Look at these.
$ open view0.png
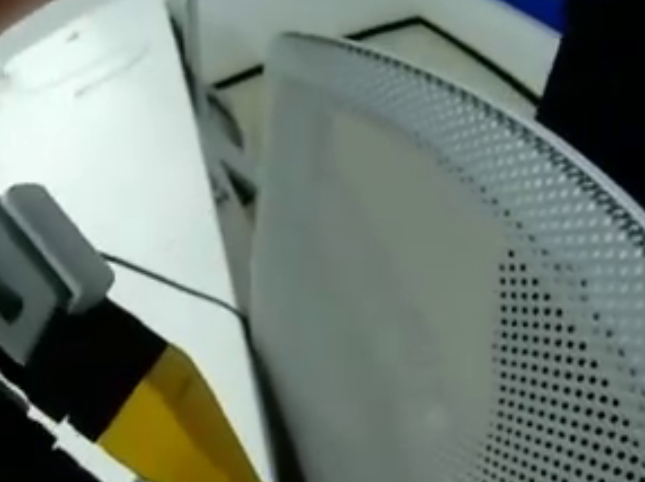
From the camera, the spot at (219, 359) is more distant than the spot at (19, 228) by 11 inches.
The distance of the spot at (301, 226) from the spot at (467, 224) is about 5 inches.
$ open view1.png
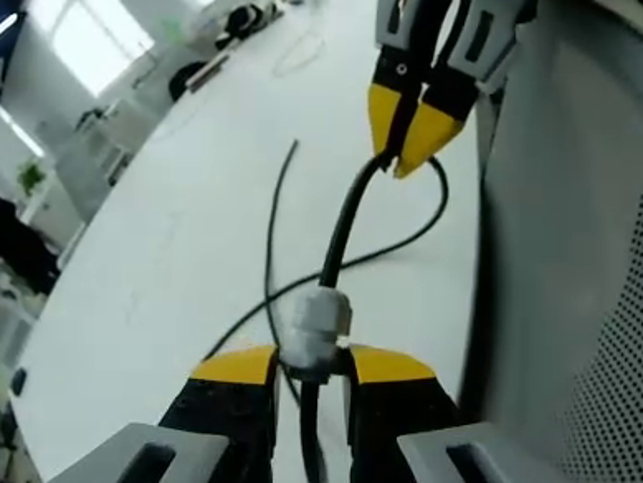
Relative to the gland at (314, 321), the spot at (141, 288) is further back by 19 inches.
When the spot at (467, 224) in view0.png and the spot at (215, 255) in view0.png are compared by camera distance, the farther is the spot at (215, 255) in view0.png.
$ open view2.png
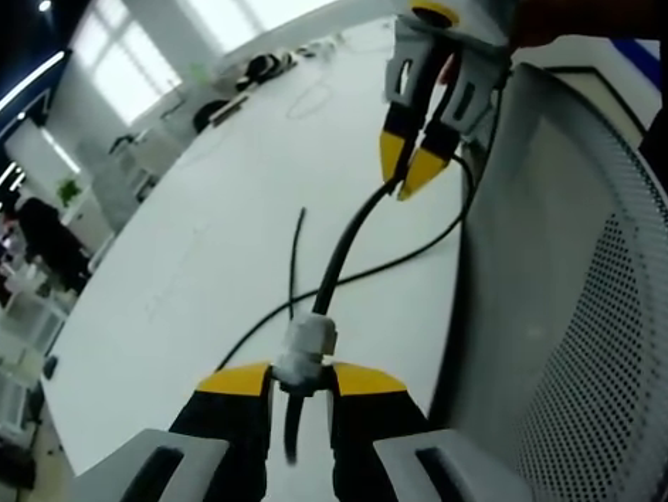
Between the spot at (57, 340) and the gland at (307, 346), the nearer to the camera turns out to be the gland at (307, 346).
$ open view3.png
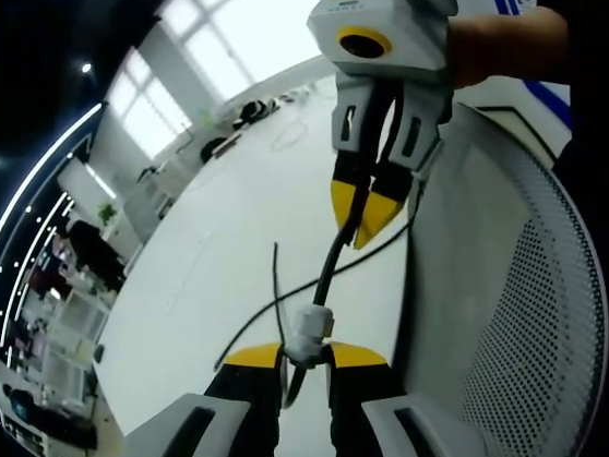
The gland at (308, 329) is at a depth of 4 inches.
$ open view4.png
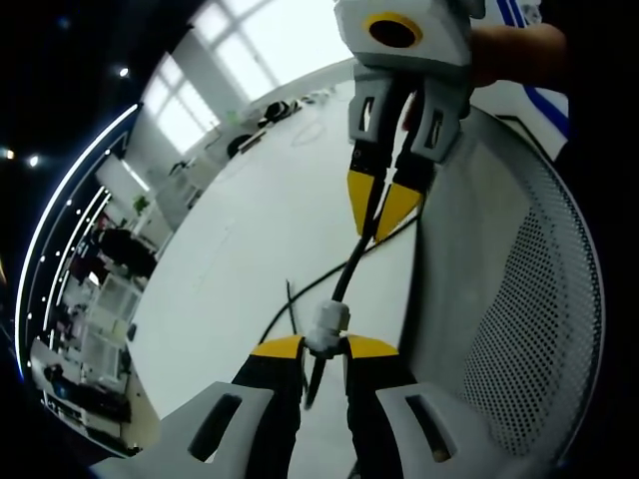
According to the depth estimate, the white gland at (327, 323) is 4 inches from the camera.
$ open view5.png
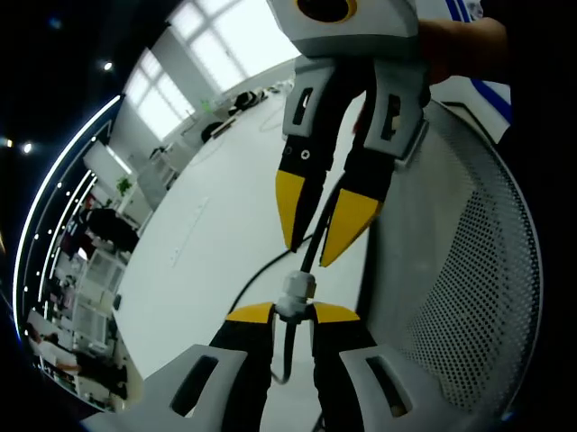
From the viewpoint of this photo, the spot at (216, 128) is 55 inches away.
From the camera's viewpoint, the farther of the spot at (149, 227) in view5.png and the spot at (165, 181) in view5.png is the spot at (165, 181) in view5.png.
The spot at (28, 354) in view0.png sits 3 inches from the camera.
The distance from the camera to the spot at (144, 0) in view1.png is 83 inches.
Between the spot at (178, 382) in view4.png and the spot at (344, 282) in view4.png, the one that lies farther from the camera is the spot at (178, 382) in view4.png.
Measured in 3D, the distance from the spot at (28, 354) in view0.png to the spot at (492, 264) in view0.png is 5 inches.
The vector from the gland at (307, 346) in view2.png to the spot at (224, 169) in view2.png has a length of 34 inches.
